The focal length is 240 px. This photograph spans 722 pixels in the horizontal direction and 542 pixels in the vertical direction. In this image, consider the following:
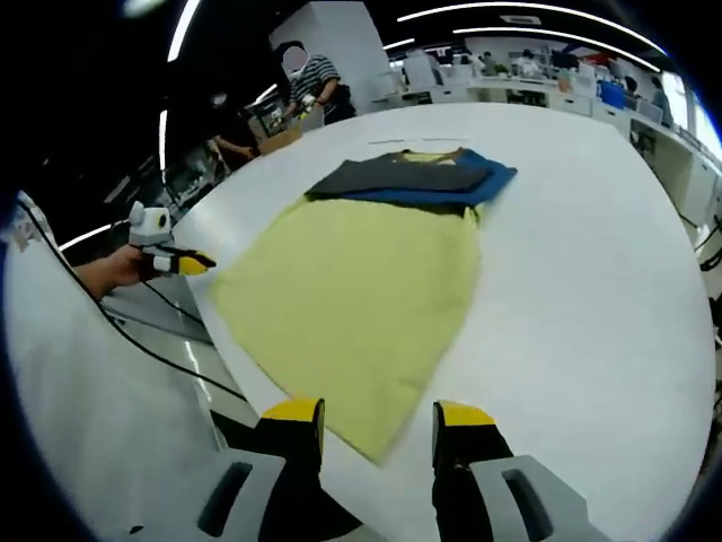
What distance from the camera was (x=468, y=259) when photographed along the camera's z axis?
0.609ft

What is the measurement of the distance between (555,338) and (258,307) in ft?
0.925

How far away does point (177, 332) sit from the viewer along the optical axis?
27.6cm

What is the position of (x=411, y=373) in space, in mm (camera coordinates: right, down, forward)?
(26, 57, 149)

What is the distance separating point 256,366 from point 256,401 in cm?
3.6

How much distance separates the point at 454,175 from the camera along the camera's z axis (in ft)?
0.930

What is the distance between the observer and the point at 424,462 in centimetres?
11.2

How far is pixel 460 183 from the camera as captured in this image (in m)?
0.262

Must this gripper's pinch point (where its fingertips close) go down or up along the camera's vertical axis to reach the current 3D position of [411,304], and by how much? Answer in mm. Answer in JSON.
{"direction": "up", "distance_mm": 42}

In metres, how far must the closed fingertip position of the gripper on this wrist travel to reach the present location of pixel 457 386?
0.044

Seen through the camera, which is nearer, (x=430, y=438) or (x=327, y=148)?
(x=430, y=438)

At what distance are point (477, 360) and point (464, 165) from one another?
28.9 cm

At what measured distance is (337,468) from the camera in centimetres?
12.5

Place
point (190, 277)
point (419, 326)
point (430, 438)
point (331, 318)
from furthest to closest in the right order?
point (190, 277)
point (331, 318)
point (419, 326)
point (430, 438)

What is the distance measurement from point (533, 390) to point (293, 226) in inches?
13.56

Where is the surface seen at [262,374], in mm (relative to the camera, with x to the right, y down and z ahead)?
(-101, 81, 194)

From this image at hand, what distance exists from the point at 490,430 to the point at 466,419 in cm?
1.2

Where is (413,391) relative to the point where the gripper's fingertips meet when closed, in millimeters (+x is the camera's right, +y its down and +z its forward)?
(16, 11, 13)

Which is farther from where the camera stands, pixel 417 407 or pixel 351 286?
pixel 351 286

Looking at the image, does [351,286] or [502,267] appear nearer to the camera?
[502,267]

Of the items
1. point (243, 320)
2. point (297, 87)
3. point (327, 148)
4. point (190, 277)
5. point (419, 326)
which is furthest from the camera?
point (297, 87)

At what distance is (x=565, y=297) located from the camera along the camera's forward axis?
13.3 cm

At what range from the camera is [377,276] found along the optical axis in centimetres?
21.3

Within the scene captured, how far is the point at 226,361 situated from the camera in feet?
0.723

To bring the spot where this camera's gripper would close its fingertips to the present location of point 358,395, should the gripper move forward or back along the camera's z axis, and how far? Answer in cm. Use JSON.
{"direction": "forward", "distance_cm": 2.4}

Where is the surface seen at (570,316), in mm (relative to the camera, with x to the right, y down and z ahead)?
(141, 21, 125)

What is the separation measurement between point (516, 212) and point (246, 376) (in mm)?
317
